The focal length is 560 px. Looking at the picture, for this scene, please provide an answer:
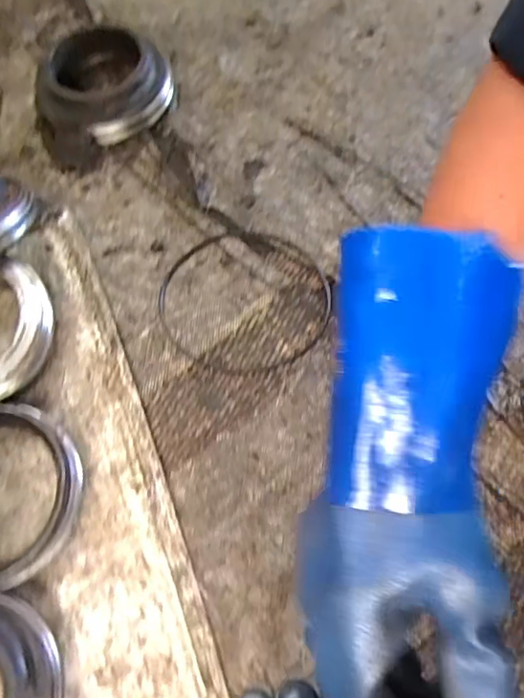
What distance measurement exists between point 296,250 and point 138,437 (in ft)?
0.817

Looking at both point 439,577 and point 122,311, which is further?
point 122,311

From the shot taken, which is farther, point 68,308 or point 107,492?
point 68,308

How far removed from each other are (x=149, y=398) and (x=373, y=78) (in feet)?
1.543

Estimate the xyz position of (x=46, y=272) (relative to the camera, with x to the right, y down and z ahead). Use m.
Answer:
(-0.228, -0.081, 0.589)

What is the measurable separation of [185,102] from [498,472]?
1.763ft

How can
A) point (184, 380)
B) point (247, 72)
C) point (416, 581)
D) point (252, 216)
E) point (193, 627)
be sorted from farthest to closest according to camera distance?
point (247, 72), point (252, 216), point (184, 380), point (193, 627), point (416, 581)

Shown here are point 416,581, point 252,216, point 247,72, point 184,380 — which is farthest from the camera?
point 247,72

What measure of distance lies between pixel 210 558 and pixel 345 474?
0.287 metres

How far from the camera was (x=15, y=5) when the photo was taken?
0.762m

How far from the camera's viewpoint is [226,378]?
0.540 meters

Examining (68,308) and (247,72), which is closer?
(68,308)

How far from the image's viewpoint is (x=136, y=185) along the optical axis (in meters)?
0.633

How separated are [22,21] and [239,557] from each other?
2.433 ft

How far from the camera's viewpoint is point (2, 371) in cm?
50.5

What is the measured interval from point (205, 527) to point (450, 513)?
0.302m

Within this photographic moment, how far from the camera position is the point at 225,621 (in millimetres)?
463

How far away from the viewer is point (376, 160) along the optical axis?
624mm

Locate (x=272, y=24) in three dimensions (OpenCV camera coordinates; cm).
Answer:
(1.4, -42.0, 72.0)

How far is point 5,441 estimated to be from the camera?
1.727ft

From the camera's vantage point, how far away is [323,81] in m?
0.675

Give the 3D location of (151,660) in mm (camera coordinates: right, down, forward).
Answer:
(-90, 254, 455)

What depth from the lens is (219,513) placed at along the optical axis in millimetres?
496
